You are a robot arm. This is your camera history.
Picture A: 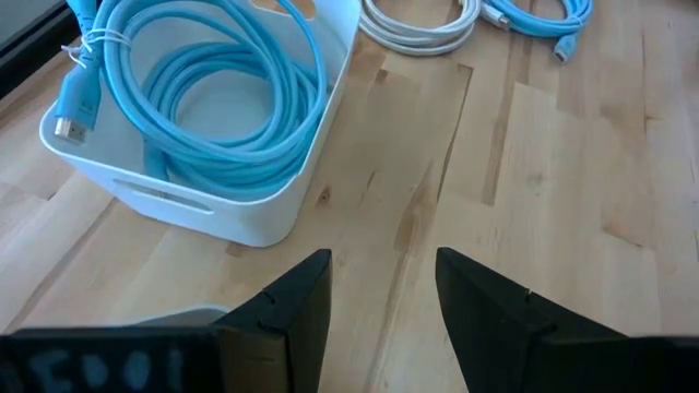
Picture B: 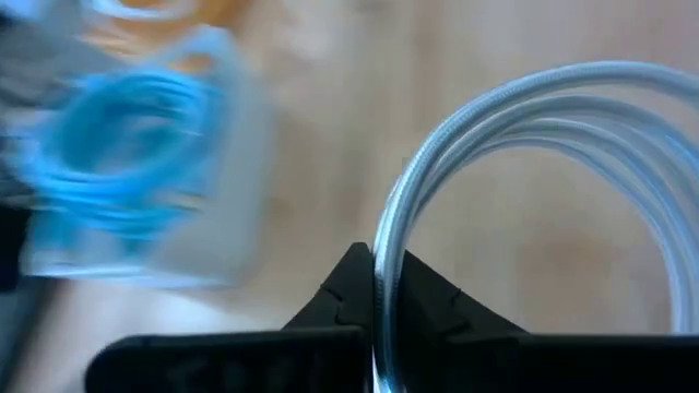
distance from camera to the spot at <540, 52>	229mm
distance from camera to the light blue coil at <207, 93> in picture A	303mm
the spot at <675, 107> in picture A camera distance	377mm
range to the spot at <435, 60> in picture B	260mm
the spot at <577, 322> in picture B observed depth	162mm
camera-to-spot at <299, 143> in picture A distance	256mm
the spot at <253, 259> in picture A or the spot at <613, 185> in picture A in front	the spot at <253, 259> in picture A
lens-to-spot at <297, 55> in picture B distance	325mm
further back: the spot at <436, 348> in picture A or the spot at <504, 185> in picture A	the spot at <504, 185> in picture A
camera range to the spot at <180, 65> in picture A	259mm
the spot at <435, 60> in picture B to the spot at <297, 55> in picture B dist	133mm
